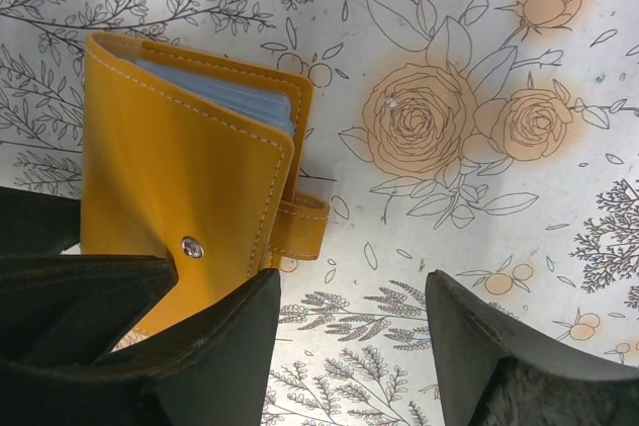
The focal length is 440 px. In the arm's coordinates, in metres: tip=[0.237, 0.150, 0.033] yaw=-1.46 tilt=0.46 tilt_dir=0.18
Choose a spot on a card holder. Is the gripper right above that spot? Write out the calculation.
Card holder: at (175, 170)
Where the gripper would land: (354, 240)
Gap right in the image ≈ -0.052 m
Gap up in the image ≈ 0.040 m
Image right, in the arm's axes = (cos(yaw), sin(yaw)) = (cos(-1.46), sin(-1.46)) = (0.111, -0.994)
Image up, in the arm's axes = (-sin(yaw), cos(yaw)) = (0.994, 0.111)
Move = gap right * image right + gap up * image up = -0.052 * (0.111, -0.994) + 0.040 * (0.994, 0.111) = (0.034, 0.056) m
Target = tip + move = (0.237, 0.150) + (0.034, 0.056) = (0.271, 0.206) m
Length of the move = sqrt(0.034^2 + 0.056^2) = 0.066 m
Lined up (within 0.02 m)? 0.066 >= 0.02, so no
